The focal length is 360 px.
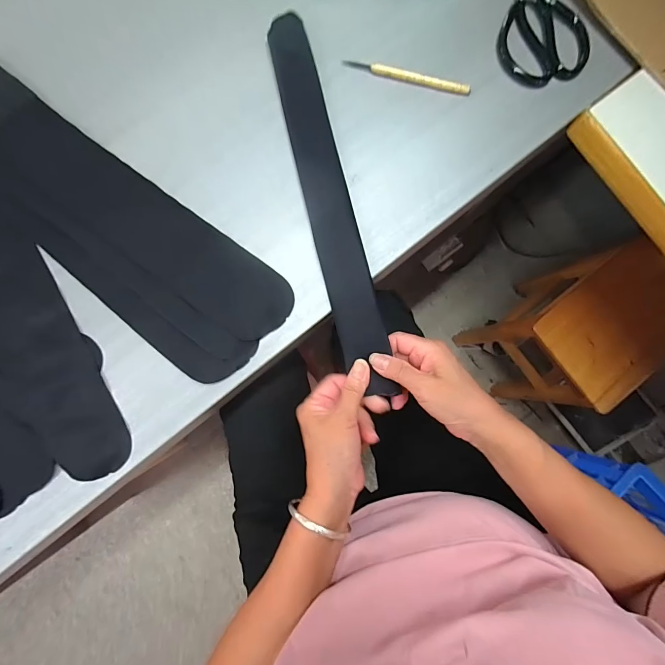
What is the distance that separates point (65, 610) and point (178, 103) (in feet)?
4.318

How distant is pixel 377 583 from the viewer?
1.035ft

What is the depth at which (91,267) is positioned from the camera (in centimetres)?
36.2

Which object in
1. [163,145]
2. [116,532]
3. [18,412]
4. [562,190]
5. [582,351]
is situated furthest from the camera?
[562,190]

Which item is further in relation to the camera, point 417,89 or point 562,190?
point 562,190

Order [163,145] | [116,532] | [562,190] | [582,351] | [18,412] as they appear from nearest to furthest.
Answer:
[18,412]
[163,145]
[582,351]
[116,532]
[562,190]

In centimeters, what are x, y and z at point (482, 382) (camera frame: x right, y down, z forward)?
(47.2, 15.9, 113.4)

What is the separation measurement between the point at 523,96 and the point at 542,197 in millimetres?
878

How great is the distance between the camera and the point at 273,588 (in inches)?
12.12

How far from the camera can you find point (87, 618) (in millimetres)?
1009

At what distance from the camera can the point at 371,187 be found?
398 millimetres

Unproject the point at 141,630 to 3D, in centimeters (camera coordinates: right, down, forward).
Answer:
(-53.6, 83.4, 100.7)

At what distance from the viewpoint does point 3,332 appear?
0.352m

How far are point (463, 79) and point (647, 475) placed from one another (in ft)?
2.587

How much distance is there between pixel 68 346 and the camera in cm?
35.8

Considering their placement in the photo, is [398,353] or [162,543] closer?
[398,353]

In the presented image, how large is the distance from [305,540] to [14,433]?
0.289 metres

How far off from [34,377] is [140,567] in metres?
0.940

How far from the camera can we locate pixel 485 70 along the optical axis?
41.5cm

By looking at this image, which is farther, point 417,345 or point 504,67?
point 504,67

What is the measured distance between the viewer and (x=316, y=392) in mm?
376

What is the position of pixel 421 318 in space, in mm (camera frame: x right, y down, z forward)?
(280, -44, 1133)

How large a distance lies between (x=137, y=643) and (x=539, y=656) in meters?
1.241
